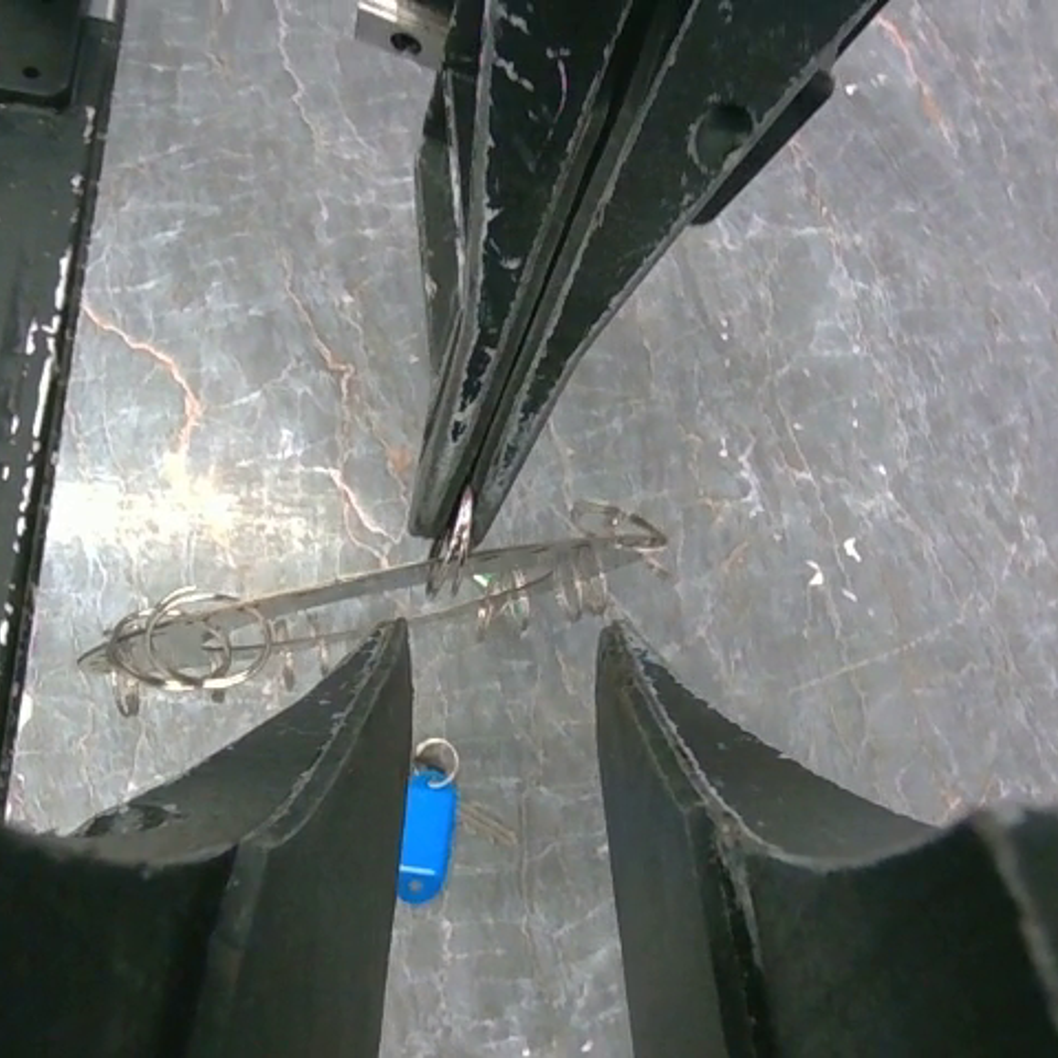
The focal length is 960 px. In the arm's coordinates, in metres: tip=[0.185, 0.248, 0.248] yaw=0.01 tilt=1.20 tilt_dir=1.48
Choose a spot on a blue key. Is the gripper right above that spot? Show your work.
Blue key: at (430, 792)
Going straight down, the gripper lands at: (357, 748)
Error right in the image ~ 0.028 m
Error up in the image ~ -0.017 m
Image right, in the arm's axes = (cos(yaw), sin(yaw)) = (cos(0.01), sin(0.01)) = (1.000, 0.010)
Image up, in the arm's axes = (-sin(yaw), cos(yaw)) = (-0.010, 1.000)
Move = error right * image right + error up * image up = 0.028 * (1.000, 0.010) + (-0.017) * (-0.010, 1.000) = (0.028, -0.017) m
New position = tip + move = (0.185, 0.248) + (0.028, -0.017) = (0.213, 0.231) m
Distance to move = sqrt(0.028**2 + (-0.017)**2) = 0.033 m
Lined up (within 0.02 m)? 0.033 >= 0.02, so no
